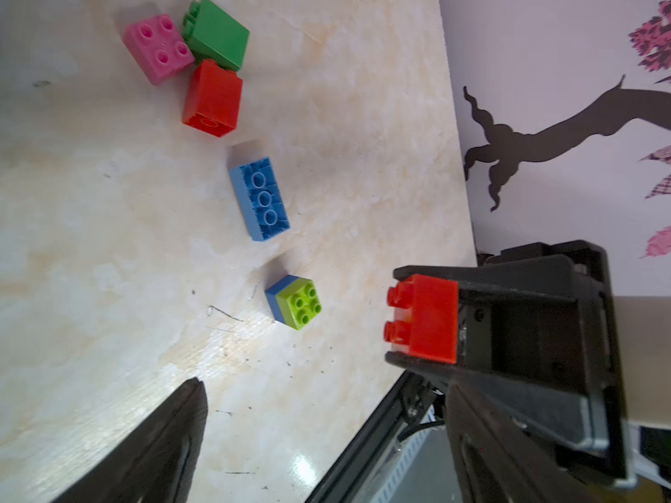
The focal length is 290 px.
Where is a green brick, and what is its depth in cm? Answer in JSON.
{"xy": [215, 36], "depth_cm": 22.0}
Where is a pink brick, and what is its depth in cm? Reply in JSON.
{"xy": [154, 41], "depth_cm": 20.3}
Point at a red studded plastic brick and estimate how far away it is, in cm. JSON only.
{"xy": [422, 332], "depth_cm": 12.5}
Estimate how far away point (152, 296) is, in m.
0.22
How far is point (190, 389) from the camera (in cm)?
8.6
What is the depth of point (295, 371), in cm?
30.8
